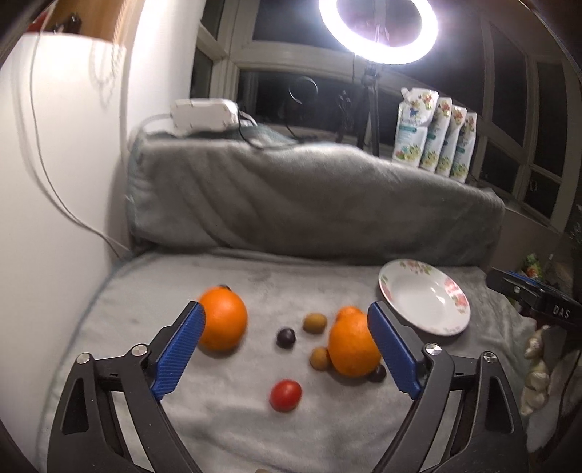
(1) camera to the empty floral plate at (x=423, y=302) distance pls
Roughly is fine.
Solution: 32 cm
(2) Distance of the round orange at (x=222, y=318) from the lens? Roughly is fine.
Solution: 21 cm
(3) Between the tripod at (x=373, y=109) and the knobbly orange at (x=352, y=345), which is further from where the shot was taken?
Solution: the tripod
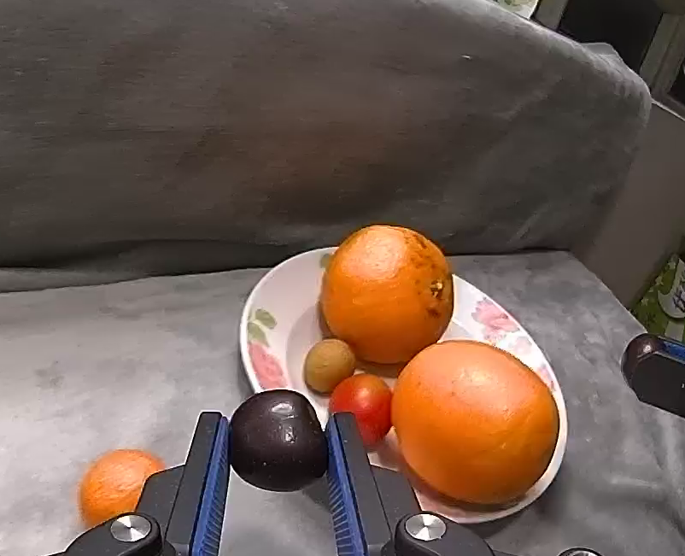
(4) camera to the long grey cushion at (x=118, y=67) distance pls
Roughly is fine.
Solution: 20 cm
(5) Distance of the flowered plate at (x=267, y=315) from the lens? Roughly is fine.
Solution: 26 cm
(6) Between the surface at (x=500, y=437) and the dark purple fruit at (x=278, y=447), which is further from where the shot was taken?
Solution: the surface at (x=500, y=437)
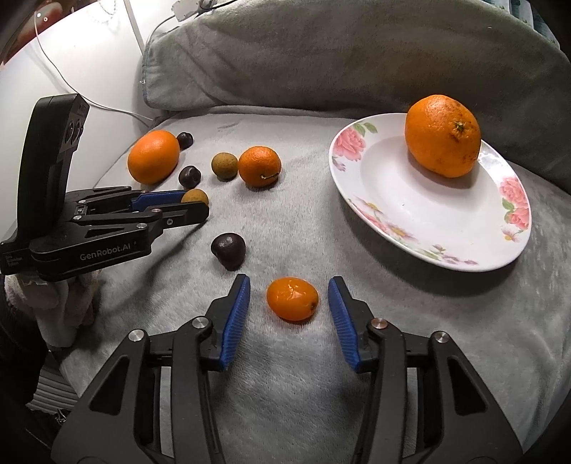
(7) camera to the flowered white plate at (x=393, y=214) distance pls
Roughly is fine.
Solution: 14 cm
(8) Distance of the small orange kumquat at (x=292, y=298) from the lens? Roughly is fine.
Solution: 11 cm
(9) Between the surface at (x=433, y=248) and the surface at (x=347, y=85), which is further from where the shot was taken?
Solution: the surface at (x=347, y=85)
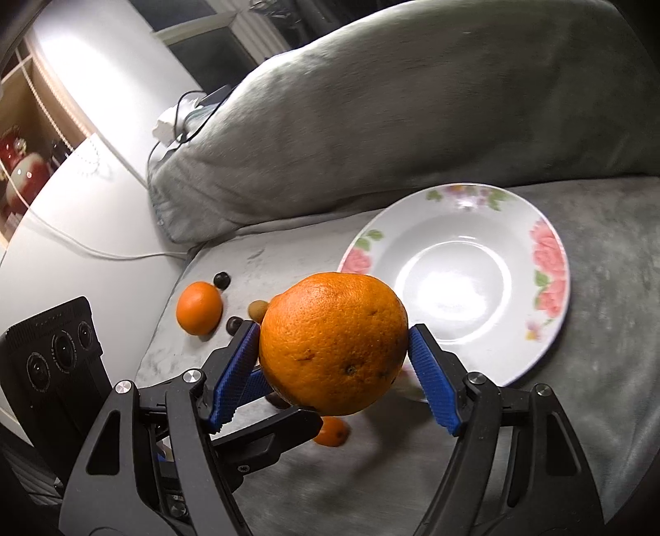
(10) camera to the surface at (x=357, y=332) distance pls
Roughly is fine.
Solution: 9 cm
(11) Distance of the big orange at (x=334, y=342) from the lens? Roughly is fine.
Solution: 9 cm
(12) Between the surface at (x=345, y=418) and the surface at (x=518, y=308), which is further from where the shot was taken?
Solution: the surface at (x=345, y=418)
